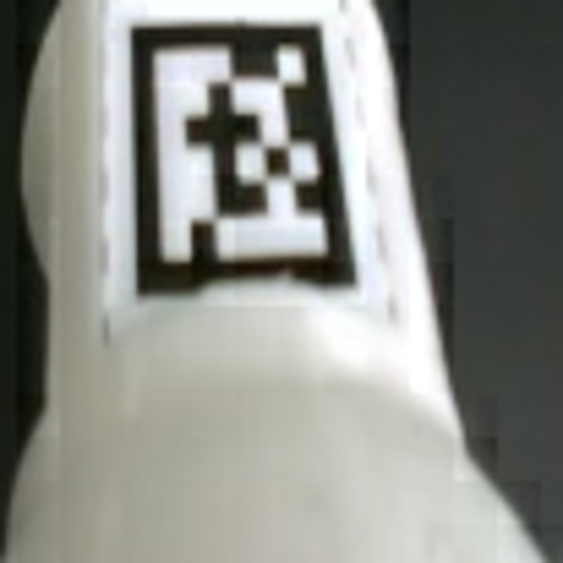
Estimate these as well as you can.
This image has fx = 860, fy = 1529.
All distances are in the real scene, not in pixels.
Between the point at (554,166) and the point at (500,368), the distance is 4 centimetres.
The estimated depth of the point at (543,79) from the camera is 25 centimetres.
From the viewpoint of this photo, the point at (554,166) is 24 centimetres away.
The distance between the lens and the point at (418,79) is 24 centimetres.
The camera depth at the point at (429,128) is 24 centimetres.
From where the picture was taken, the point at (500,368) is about 22 centimetres away.
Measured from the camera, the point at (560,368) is 23 centimetres away.
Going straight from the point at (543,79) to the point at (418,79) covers 4 centimetres.
